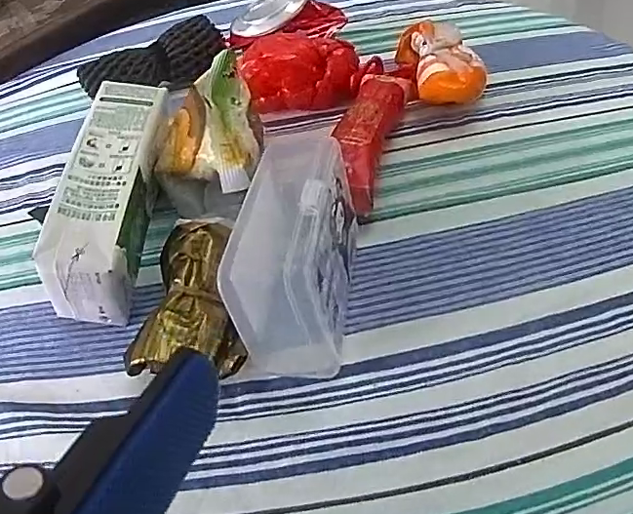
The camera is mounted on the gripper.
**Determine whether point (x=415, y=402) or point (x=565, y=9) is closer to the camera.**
point (x=415, y=402)

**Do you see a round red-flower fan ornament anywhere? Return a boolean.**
false

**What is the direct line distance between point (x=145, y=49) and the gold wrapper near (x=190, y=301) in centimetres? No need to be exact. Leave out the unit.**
27

